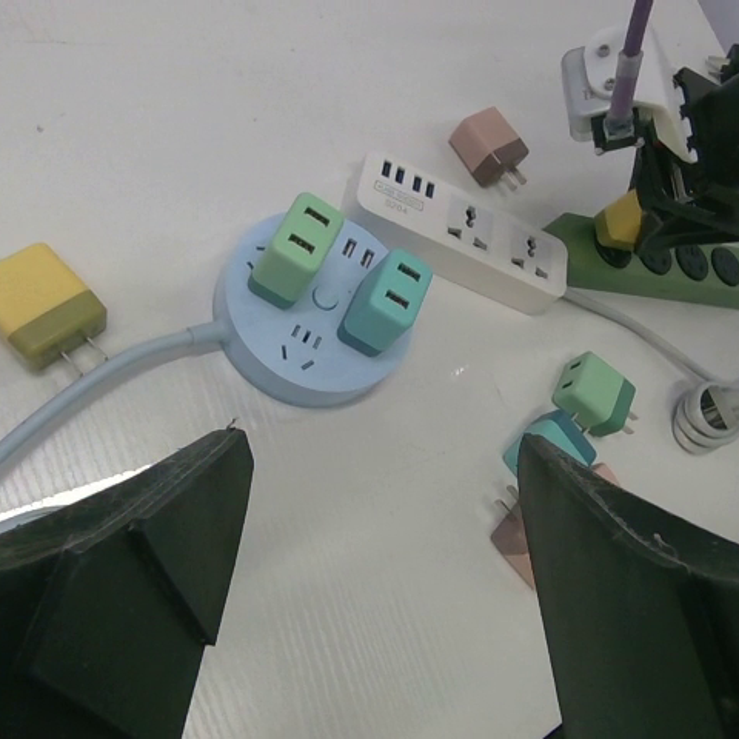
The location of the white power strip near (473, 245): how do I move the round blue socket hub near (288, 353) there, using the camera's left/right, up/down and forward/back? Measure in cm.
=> right: 10.3, up: 7.1, forward: 7.7
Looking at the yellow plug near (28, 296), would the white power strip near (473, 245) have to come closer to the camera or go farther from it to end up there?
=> closer
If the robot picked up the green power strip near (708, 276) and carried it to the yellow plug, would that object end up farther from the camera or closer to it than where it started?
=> closer
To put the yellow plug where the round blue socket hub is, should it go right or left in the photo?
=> right
